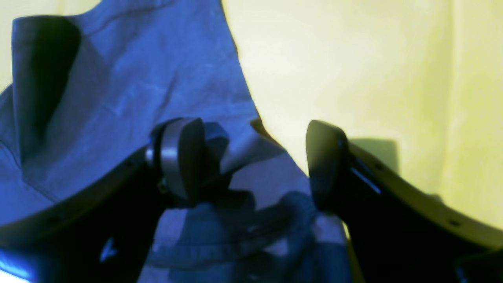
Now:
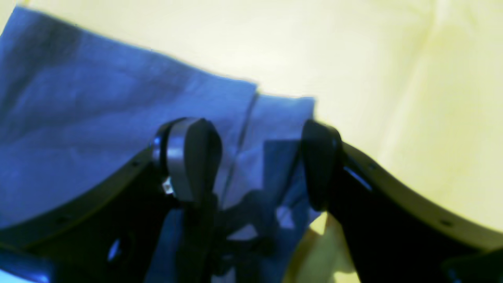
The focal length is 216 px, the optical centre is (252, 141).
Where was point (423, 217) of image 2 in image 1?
on the gripper
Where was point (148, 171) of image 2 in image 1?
on the gripper
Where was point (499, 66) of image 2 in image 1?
out of view
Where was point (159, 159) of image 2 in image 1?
on the gripper
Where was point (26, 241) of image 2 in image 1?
on the gripper
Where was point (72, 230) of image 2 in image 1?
on the gripper
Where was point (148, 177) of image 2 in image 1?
on the gripper
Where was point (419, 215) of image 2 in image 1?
on the gripper
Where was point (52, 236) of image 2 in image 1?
on the gripper
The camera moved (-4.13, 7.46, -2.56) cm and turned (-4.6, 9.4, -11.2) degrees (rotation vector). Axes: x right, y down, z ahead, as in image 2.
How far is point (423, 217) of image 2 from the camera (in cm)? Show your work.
In image 1: it moves with the camera, so can't triangulate
Depth by eye: about 5.3 cm
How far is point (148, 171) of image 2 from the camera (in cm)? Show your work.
In image 1: it moves with the camera, so can't triangulate
Depth by eye: about 7.9 cm
